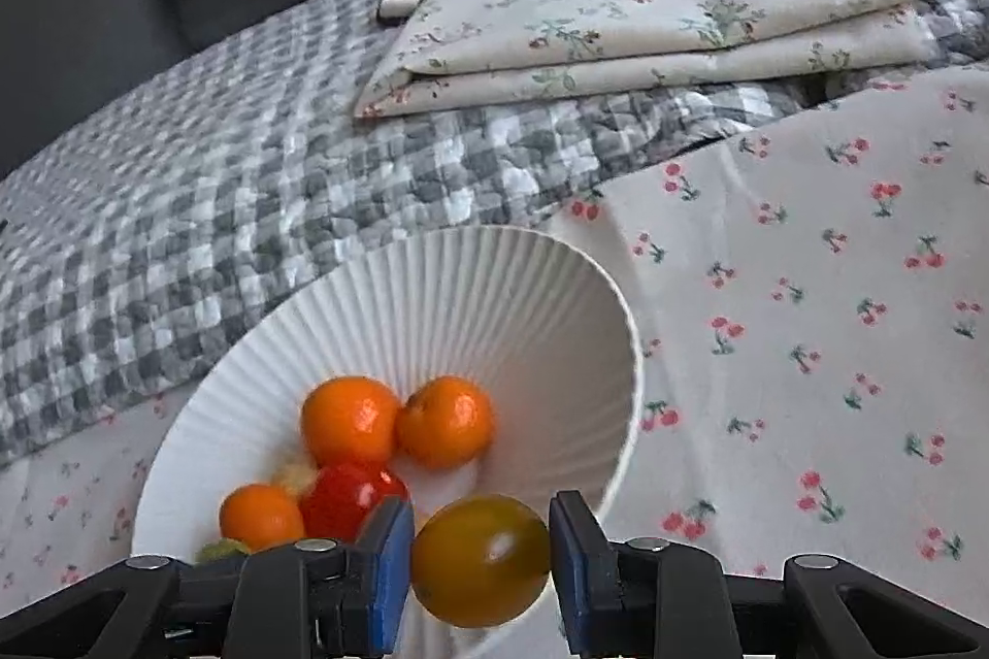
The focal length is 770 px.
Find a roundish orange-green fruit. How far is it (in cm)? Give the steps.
Pixel: (481, 560)
Endpoints: (480, 495), (480, 629)
Size in the image = 629 - 495 = 134 px
Real size ≈ 2.4 cm
Distance from the camera = focal length × real size / size in the image = 770 × 2.4 / 134 = 13.8 cm
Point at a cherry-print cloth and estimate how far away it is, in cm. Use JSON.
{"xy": [948, 336], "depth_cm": 22.6}
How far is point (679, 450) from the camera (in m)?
0.26
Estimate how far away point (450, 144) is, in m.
0.39
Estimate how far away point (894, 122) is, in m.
0.29
